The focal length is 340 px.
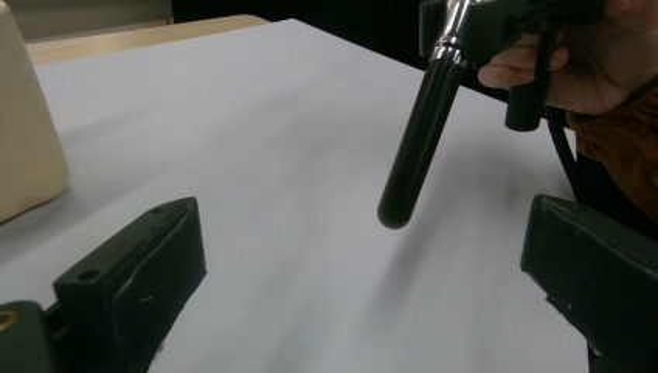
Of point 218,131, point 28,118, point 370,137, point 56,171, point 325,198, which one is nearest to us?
point 28,118

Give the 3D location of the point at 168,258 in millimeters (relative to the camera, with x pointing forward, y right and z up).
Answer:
(73, -35, -16)

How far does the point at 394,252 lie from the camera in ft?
0.771

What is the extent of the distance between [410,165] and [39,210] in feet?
0.709

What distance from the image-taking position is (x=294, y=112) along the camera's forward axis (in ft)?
1.160

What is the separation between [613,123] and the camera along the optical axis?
0.236m

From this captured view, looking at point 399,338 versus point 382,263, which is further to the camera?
point 382,263

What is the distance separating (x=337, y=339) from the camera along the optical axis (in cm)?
17.9

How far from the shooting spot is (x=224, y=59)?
0.416 m

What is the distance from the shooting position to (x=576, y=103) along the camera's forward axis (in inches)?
8.70

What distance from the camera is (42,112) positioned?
6.89 inches

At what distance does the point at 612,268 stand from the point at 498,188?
283mm

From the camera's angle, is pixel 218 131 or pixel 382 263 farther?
pixel 218 131

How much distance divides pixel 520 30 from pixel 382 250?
150mm

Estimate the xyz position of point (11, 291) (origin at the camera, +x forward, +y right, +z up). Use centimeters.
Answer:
(16.2, -15.4, -5.1)

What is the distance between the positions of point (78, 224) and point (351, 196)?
0.182 m

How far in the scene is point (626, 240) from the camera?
6.5cm
